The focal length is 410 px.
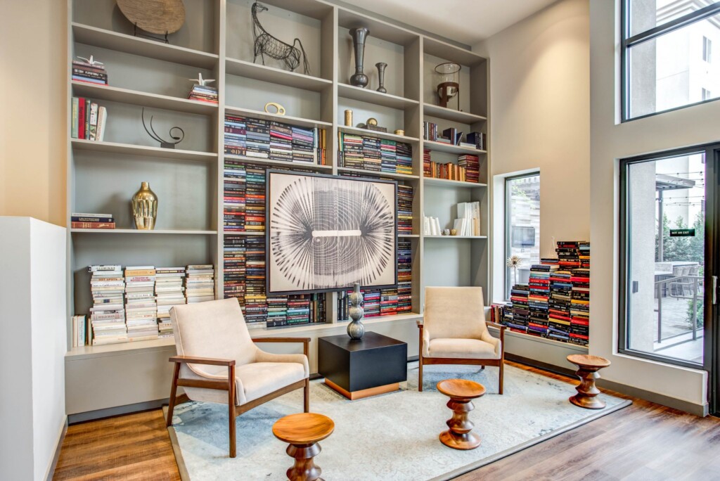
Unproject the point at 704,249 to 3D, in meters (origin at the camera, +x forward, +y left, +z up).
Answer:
(3.11, -2.60, -0.07)

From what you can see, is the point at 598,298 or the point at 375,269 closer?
the point at 598,298

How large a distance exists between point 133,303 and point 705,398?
14.3 feet

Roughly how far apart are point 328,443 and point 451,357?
4.56ft

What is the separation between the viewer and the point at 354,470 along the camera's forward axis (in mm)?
2320

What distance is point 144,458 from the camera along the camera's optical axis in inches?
96.8

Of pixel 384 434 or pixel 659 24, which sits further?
pixel 659 24

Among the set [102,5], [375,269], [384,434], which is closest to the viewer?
[384,434]

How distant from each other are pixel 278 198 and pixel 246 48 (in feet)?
4.84

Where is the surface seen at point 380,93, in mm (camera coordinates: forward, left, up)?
(4320, -217, 1540)

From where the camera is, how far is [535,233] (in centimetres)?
474

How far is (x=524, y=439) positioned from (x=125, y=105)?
3888mm

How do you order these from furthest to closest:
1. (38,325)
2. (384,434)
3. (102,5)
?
(102,5) > (384,434) > (38,325)

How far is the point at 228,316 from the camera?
319cm

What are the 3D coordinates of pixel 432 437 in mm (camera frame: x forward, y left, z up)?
(2693, -470, -1286)

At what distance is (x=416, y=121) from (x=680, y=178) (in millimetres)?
2471

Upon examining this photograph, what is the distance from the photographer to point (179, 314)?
2881mm

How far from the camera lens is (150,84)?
3484 mm

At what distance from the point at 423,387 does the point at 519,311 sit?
1598 millimetres

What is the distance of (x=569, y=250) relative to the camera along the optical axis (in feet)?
13.4

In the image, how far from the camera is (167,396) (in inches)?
126

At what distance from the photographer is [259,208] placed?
3801 mm
